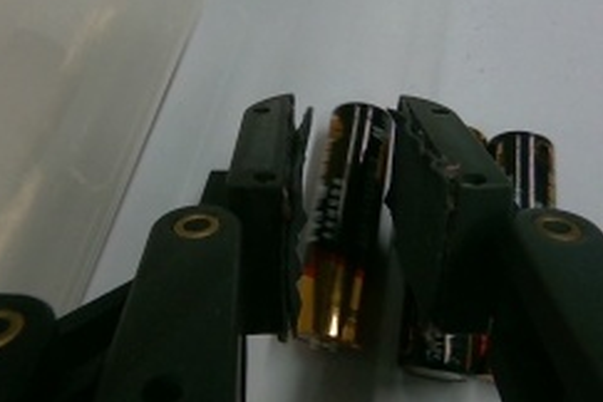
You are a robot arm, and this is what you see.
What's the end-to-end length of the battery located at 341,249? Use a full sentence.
From one end to the other, the battery located at 341,249 is roughly 4.5cm.
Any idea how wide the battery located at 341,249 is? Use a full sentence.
The true width of the battery located at 341,249 is 1.2cm.
